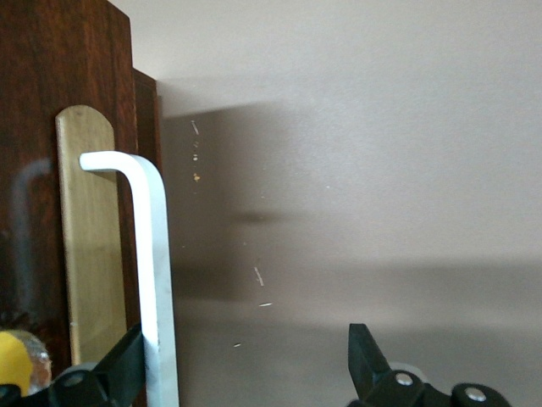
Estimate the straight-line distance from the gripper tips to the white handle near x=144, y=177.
From the end effector fingertips to the white handle near x=144, y=177 it is 0.091 m.
